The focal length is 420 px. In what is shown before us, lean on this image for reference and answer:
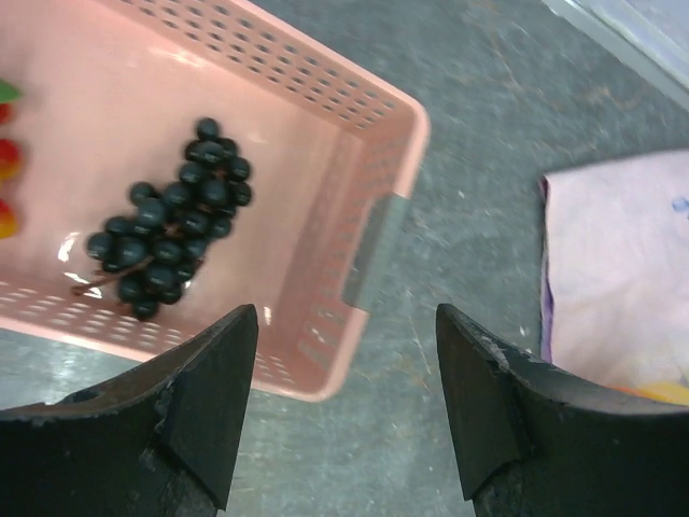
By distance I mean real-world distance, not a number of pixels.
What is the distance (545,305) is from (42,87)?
0.466m

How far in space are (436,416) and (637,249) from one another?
0.954 ft

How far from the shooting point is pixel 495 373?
0.287 feet

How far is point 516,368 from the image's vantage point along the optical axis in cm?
8.7

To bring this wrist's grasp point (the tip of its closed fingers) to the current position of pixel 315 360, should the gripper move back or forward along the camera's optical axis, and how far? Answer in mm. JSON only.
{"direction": "forward", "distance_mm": 138}

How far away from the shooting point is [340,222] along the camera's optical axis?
337mm

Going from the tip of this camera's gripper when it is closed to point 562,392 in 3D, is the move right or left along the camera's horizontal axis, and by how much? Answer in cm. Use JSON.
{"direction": "right", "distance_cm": 3.9}

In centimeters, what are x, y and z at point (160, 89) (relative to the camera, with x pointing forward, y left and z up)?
(29.6, 13.5, 11.9)

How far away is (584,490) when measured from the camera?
59 millimetres

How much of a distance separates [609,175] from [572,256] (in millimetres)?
100

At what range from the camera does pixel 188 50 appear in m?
0.300

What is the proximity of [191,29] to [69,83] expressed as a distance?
8.8 centimetres

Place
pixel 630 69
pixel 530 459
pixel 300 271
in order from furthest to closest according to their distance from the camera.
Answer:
1. pixel 630 69
2. pixel 300 271
3. pixel 530 459

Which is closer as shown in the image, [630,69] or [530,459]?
[530,459]

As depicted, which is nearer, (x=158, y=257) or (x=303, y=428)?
(x=158, y=257)

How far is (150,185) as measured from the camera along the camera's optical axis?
0.277 metres

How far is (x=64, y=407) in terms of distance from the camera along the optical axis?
0.066m

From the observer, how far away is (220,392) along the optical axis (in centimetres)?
10.6

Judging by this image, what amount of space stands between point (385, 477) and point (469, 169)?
296 mm

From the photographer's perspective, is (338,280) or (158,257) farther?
(338,280)

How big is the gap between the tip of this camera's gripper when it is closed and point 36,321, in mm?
171

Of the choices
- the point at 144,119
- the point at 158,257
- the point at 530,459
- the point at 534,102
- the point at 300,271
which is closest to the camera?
the point at 530,459

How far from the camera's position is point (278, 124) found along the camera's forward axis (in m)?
0.328

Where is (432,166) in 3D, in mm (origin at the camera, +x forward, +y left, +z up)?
(384, -74, 84)

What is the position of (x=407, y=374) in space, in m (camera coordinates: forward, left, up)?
(0.383, -0.051, -0.106)

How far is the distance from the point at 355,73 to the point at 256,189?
0.114m

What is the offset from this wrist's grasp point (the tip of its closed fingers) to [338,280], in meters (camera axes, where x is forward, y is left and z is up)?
(0.153, 0.007, 0.003)
